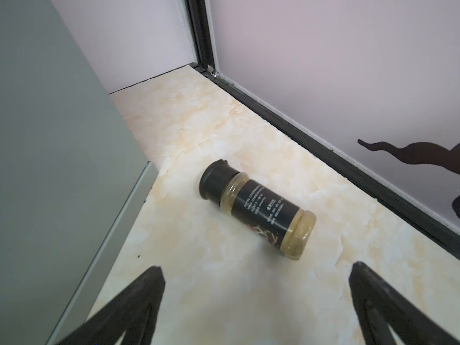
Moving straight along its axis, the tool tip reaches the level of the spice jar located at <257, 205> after 7 centimeters.
